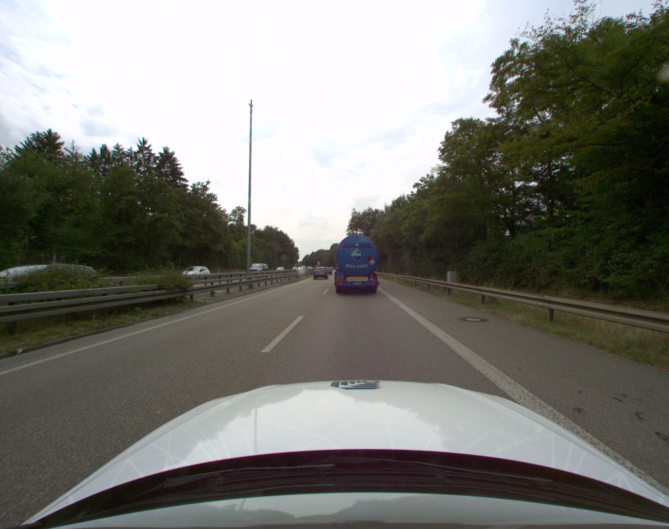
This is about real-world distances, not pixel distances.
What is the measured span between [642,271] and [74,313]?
1539cm

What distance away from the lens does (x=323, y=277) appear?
3852 centimetres

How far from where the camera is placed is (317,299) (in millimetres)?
15010

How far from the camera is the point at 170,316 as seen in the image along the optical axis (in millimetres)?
10369

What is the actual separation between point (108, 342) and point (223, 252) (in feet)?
173

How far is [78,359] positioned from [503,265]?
672 inches

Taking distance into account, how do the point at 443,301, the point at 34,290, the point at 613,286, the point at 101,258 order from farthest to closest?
1. the point at 101,258
2. the point at 443,301
3. the point at 613,286
4. the point at 34,290

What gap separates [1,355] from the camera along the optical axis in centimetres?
573

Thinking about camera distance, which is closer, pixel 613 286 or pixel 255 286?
pixel 613 286

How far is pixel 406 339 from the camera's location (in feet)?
20.7

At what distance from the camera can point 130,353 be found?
19.1 ft

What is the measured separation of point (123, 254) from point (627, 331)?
133 feet

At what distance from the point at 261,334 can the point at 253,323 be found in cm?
154

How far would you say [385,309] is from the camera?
11099 millimetres

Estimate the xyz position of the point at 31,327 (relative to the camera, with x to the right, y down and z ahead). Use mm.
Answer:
(-6781, 1389, 7195)

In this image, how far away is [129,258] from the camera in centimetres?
3471

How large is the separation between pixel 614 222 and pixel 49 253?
145ft

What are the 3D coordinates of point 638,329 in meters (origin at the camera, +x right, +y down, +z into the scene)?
(6.26, 1.31, 5.83)

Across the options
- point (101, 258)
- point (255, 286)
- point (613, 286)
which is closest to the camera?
point (613, 286)

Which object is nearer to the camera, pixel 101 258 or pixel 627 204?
pixel 627 204

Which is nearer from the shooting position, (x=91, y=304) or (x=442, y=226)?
(x=91, y=304)

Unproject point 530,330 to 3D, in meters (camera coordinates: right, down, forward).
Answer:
(4.69, 1.55, 6.93)

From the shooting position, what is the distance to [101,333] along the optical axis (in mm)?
7734
